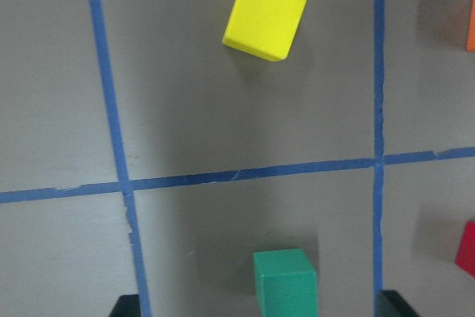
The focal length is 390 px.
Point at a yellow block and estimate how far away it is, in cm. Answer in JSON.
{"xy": [266, 13], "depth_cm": 28.9}
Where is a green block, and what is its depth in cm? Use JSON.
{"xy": [284, 274], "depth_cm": 33.7}
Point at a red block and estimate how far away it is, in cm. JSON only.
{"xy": [473, 253], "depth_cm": 38.4}
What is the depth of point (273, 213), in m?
0.377
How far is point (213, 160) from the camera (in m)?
0.362
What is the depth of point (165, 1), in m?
0.328
